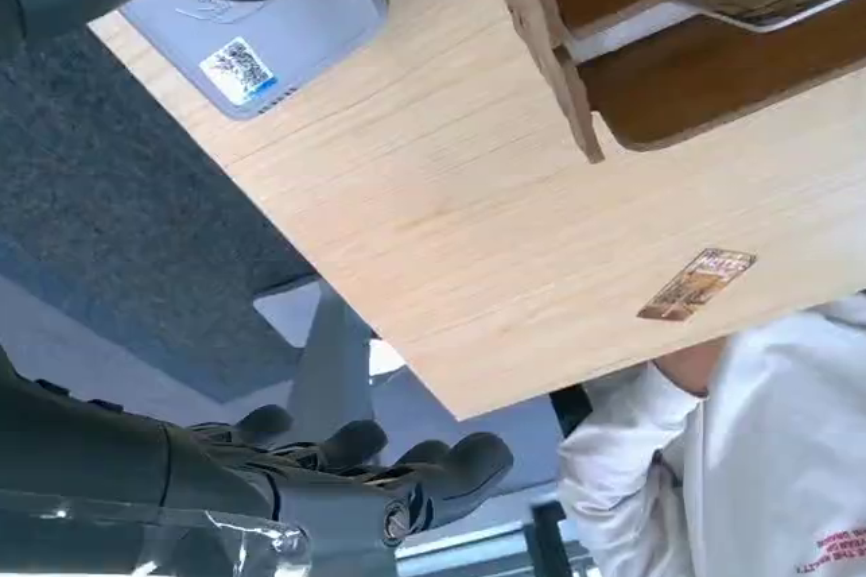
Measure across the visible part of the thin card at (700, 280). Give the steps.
Actual size: about 8.2 cm
Endpoints: (655, 318), (735, 252)
Size in the image = sqrt((735 - 655)^2 + (318 - 252)^2) = 104 px
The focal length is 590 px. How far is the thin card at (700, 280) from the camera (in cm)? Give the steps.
Depth = focal length * actual size / size in the image = 590 * 8.2 / 104 = 46.5 cm
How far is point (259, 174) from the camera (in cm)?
32.0
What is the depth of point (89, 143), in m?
1.098
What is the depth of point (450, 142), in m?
0.319
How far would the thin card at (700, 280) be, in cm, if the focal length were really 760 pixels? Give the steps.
Depth = focal length * actual size / size in the image = 760 * 8.2 / 104 = 59.9 cm
